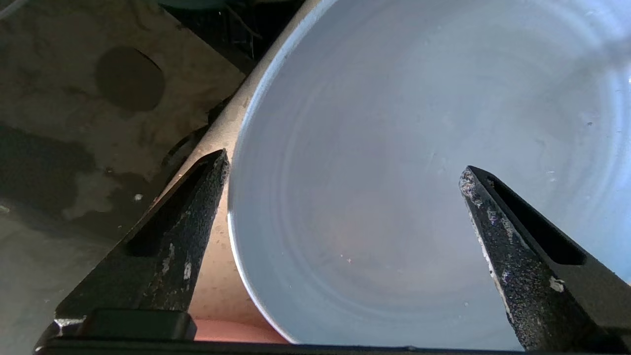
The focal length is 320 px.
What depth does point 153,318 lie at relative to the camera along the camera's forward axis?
0.060 m

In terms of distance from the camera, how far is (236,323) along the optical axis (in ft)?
0.526

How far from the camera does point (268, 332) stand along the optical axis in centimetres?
16.6

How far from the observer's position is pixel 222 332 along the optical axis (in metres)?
0.157
